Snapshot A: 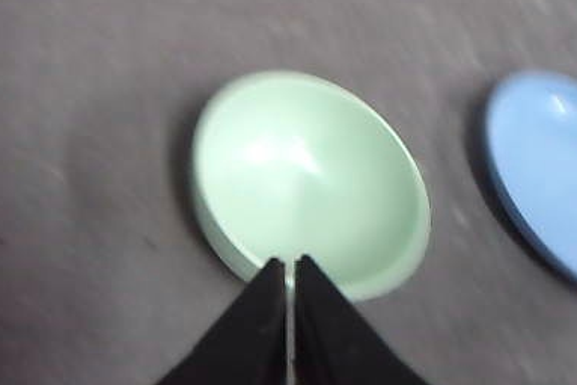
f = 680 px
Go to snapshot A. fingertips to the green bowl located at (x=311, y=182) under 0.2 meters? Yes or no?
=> No
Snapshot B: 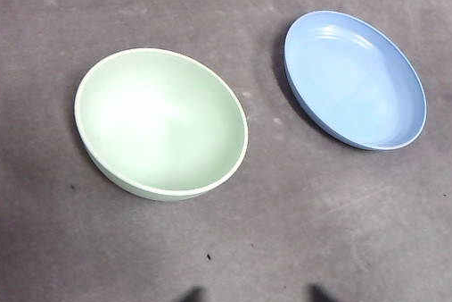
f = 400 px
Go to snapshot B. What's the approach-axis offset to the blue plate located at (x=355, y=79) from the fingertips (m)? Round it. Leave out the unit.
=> 0.43
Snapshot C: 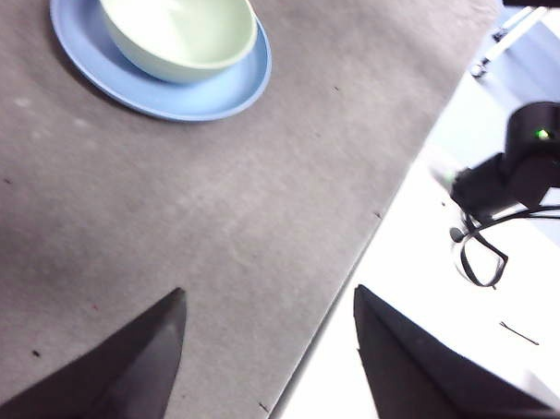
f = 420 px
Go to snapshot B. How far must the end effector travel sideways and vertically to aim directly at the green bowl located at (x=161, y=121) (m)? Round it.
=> 0.09 left; 0.01 up
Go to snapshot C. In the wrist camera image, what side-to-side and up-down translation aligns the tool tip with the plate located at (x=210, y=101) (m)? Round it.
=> 0.06 left; 0.02 up
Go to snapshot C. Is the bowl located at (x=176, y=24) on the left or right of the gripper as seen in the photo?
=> left
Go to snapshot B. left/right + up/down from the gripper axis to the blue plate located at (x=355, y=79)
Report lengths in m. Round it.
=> 0.12 right; 0.03 up
